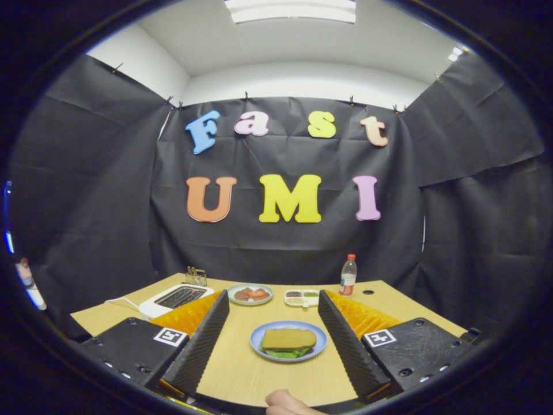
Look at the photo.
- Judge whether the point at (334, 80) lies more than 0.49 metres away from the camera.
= Yep
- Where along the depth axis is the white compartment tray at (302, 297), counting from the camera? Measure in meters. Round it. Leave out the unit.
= 0.68
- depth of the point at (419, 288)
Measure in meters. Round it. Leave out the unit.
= 0.82
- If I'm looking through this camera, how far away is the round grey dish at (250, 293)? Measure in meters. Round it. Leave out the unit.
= 0.69
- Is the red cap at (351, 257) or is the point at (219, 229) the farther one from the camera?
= point at (219, 229)
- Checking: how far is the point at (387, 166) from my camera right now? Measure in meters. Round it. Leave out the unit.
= 1.01
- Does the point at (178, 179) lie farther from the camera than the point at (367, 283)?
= Yep
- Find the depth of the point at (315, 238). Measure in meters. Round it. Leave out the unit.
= 1.02
